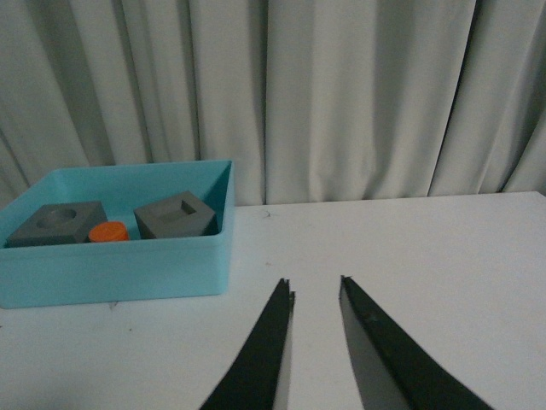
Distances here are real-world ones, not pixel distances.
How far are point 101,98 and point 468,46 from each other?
0.580 meters

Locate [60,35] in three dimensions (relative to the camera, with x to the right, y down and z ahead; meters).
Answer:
(-0.325, -0.264, 0.512)

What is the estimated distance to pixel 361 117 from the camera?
57.0cm

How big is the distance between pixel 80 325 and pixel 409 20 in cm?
61.2

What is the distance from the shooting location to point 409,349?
6.9 cm

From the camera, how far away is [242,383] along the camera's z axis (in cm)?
6.2

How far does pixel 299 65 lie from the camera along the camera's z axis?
1.640 ft

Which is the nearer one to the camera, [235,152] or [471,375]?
[471,375]

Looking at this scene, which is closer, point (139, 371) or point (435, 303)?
point (139, 371)

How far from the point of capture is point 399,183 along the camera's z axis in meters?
0.653

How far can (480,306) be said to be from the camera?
17.10 inches

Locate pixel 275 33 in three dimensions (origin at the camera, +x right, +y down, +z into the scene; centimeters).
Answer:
(0.2, -24.7, 47.6)

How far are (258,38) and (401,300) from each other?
0.427 meters

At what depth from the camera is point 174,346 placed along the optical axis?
39.2cm

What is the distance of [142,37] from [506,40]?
0.539m

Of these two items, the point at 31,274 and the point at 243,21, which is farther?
the point at 243,21

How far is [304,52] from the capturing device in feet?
1.606

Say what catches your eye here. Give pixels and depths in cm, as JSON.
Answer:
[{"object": "box", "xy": [120, 266], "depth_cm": 41.8}]
